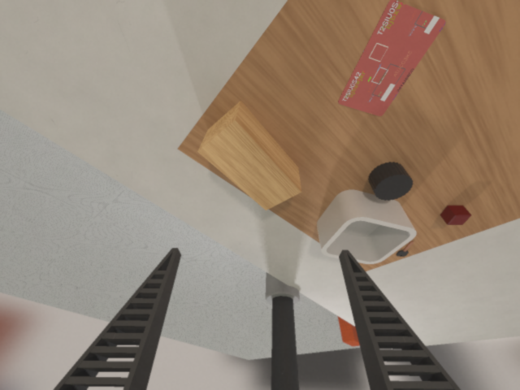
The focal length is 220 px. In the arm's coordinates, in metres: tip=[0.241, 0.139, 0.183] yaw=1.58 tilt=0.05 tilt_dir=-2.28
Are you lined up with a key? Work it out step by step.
Key: pixel (405, 250)
Where the gripper would land: (266, 125)
Offset right in the image ≈ 0.271 m
Offset up in the image ≈ -0.243 m
Image right, in the arm's axes = (cos(yaw), sin(yaw)) = (cos(1.58), sin(1.58)) = (-0.009, 1.000)
Image up, in the arm's axes = (-sin(yaw), cos(yaw)) = (-1.000, -0.009)
Move = offset right * image right + offset up * image up = 0.271 * (-0.009, 1.000) + (-0.243) * (-1.000, -0.009) = (0.241, 0.273) m
Goal = tip + move = (0.241, 0.139) + (0.241, 0.273) = (0.482, 0.412) m
Distance to move = sqrt(0.241^2 + 0.273^2) = 0.364 m
Lined up (within 0.02 m)? 0.364 >= 0.02, so no
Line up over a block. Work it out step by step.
Block: pixel (251, 158)
Where the gripper would land: (266, 125)
Offset right in the image ≈ -0.014 m
Offset up in the image ≈ -0.013 m
Image right, in the arm's axes = (cos(yaw), sin(yaw)) = (cos(1.58), sin(1.58)) = (-0.009, 1.000)
Image up, in the arm's axes = (-sin(yaw), cos(yaw)) = (-1.000, -0.009)
Move = offset right * image right + offset up * image up = -0.014 * (-0.009, 1.000) + (-0.013) * (-1.000, -0.009) = (0.013, -0.014) m
Goal = tip + move = (0.241, 0.139) + (0.013, -0.014) = (0.254, 0.125) m
Distance to move = sqrt(0.013^2 + (-0.014)^2) = 0.019 m
Lined up before the move (within 0.02 m)? 0.019 < 0.02, so yes
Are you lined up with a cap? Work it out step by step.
Cap: pixel (390, 181)
Where the gripper would land: (266, 125)
Offset right in the image ≈ 0.155 m
Offset up in the image ≈ -0.055 m
Image right, in the arm's axes = (cos(yaw), sin(yaw)) = (cos(1.58), sin(1.58)) = (-0.009, 1.000)
Image up, in the arm's axes = (-sin(yaw), cos(yaw)) = (-1.000, -0.009)
Move = offset right * image right + offset up * image up = 0.155 * (-0.009, 1.000) + (-0.055) * (-1.000, -0.009) = (0.054, 0.155) m
Goal = tip + move = (0.241, 0.139) + (0.054, 0.155) = (0.295, 0.294) m
Distance to move = sqrt(0.054^2 + 0.155^2) = 0.164 m
Lined up (within 0.02 m)? 0.164 >= 0.02, so no
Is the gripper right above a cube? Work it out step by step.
Cube: pixel (455, 214)
Where the gripper would land: (266, 125)
Offset right in the image ≈ 0.277 m
Offset up in the image ≈ -0.119 m
Image right, in the arm's axes = (cos(yaw), sin(yaw)) = (cos(1.58), sin(1.58)) = (-0.009, 1.000)
Image up, in the arm's axes = (-sin(yaw), cos(yaw)) = (-1.000, -0.009)
Move = offset right * image right + offset up * image up = 0.277 * (-0.009, 1.000) + (-0.119) * (-1.000, -0.009) = (0.117, 0.278) m
Goal = tip + move = (0.241, 0.139) + (0.117, 0.278) = (0.358, 0.417) m
Distance to move = sqrt(0.117^2 + 0.278^2) = 0.302 m
Lined up (within 0.02 m)? 0.302 >= 0.02, so no
